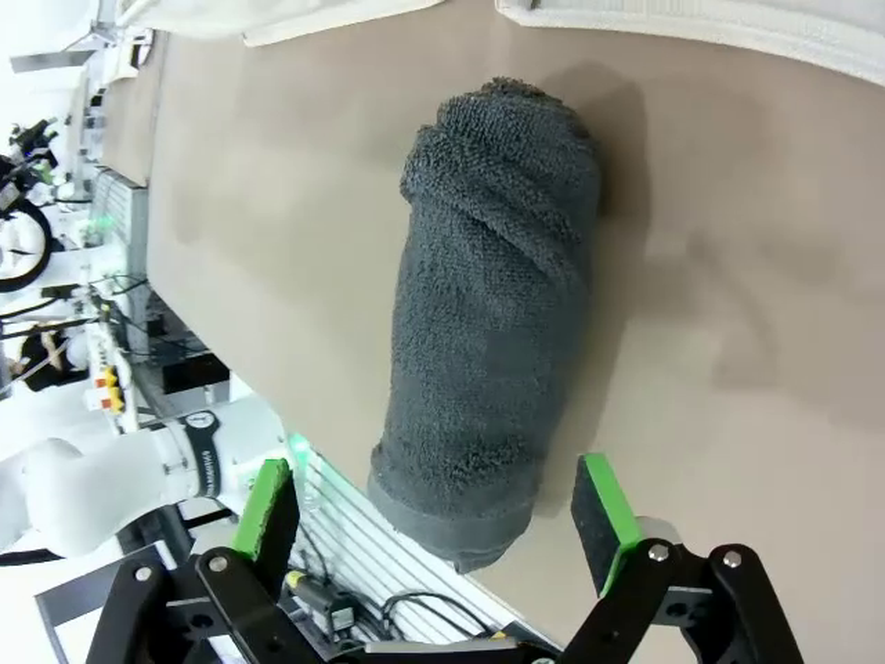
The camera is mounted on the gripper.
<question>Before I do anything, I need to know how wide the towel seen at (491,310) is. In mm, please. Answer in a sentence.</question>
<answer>Width-wise, the towel seen at (491,310) comes in at 76 mm.</answer>
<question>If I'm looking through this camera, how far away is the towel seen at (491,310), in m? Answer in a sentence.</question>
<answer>The camera is separated from the towel seen at (491,310) by 0.175 m.</answer>
